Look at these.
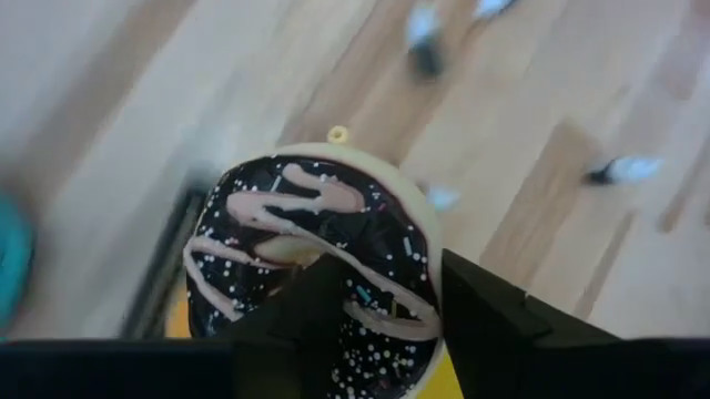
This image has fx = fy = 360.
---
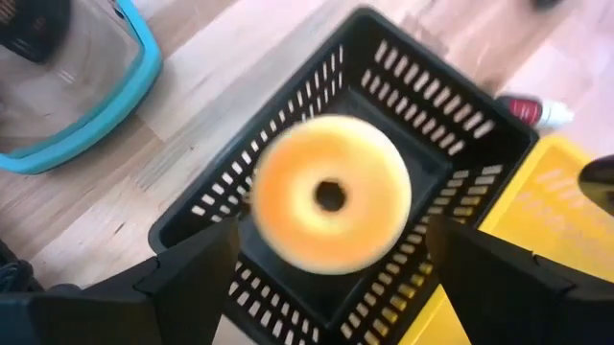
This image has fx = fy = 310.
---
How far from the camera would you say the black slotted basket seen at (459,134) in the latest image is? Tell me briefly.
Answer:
178 mm or so.
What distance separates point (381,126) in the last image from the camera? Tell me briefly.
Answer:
Depth: 207 mm.
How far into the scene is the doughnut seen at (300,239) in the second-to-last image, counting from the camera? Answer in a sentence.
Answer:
I'd say 101 mm.
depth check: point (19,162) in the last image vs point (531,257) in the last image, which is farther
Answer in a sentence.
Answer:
Point (19,162) in the last image is the more distant one.
